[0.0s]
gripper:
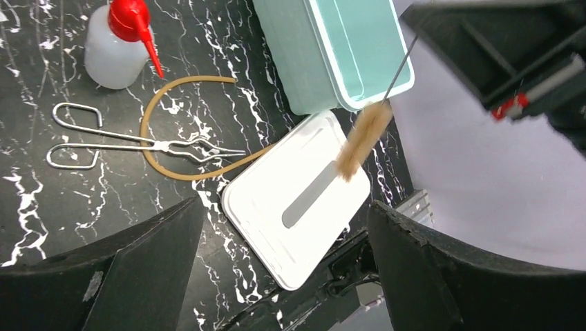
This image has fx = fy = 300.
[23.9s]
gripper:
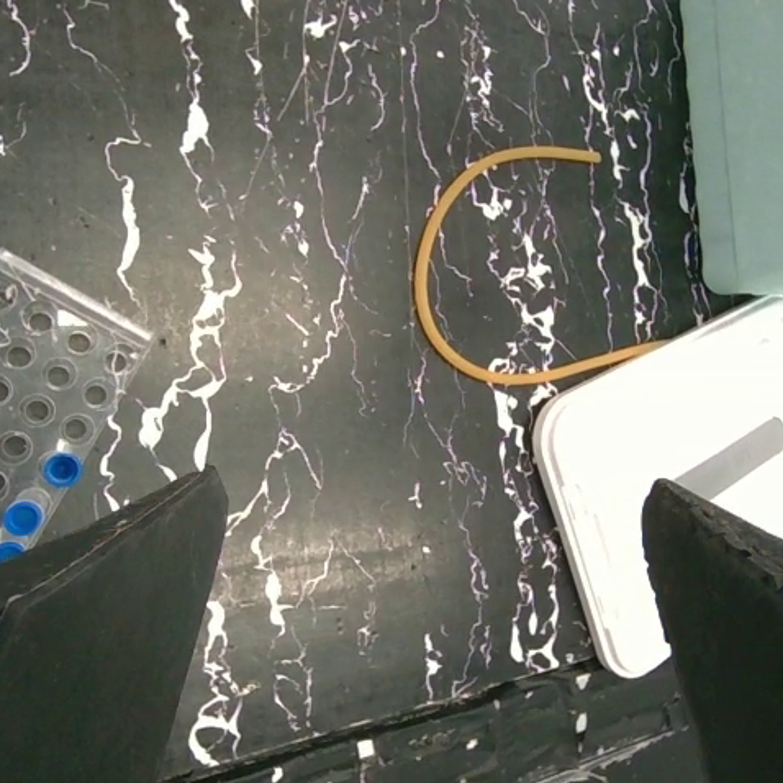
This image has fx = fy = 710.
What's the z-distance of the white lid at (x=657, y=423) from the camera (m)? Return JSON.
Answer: {"estimate_m": 0.518}
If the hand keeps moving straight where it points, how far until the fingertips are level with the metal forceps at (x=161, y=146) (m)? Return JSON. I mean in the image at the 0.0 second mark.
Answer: {"estimate_m": 0.192}
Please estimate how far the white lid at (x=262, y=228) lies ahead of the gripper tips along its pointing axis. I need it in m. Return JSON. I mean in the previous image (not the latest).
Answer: {"estimate_m": 0.144}
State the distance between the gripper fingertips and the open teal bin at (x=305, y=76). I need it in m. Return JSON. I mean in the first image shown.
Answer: {"estimate_m": 0.365}
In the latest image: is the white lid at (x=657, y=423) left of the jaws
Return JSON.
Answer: {"estimate": false}
